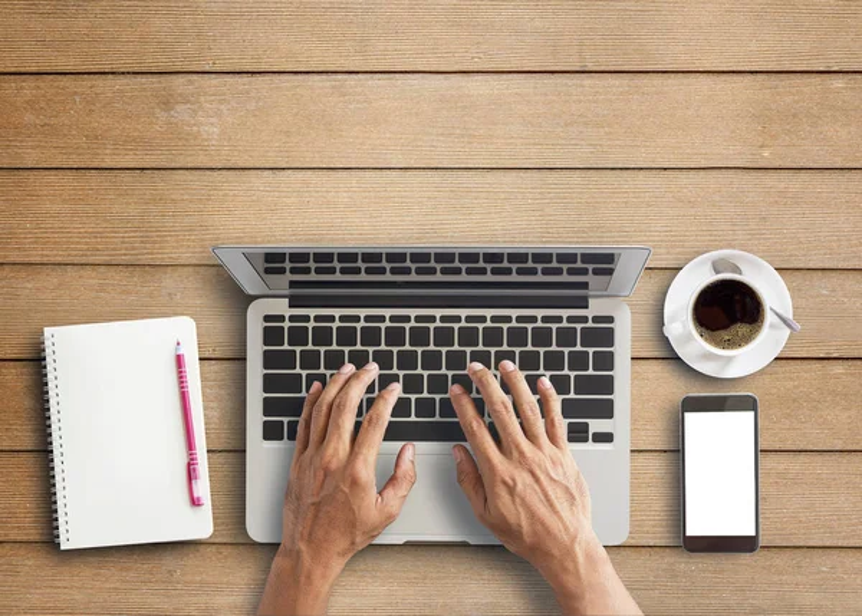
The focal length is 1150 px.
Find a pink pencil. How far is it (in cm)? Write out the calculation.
Location: (188, 431)
Endpoints: (178, 341), (197, 506)
Size in pixels = √((197 − 178)² + (506 − 341)²) = 166 px
Actual size ≈ 13.4 cm
Distance = focal length × actual size / size in pixels = 1150 × 13.4 / 166 = 92.8 cm
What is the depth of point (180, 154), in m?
0.951
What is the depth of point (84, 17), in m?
0.955
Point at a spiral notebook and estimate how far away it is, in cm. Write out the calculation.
Location: (124, 432)
Endpoints: (115, 323), (130, 542)
Size in pixels = √((130 − 115)² + (542 − 323)²) = 220 px
Actual size ≈ 17.7 cm
Distance = focal length × actual size / size in pixels = 1150 × 17.7 / 220 = 92.5 cm
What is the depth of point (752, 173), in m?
0.941
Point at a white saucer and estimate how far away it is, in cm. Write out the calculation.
Location: (696, 348)
Endpoints: (723, 378), (733, 250)
Size in pixels = √((733 − 723)² + (378 − 250)²) = 128 px
Actual size ≈ 10.3 cm
Distance = focal length × actual size / size in pixels = 1150 × 10.3 / 128 = 92.5 cm
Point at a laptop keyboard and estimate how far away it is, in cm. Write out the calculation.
Location: (440, 365)
Endpoints: (265, 362), (612, 368)
Size in pixels = √((612 − 265)² + (368 − 362)²) = 347 px
Actual size ≈ 27.6 cm
Distance = focal length × actual size / size in pixels = 1150 × 27.6 / 347 = 91.5 cm
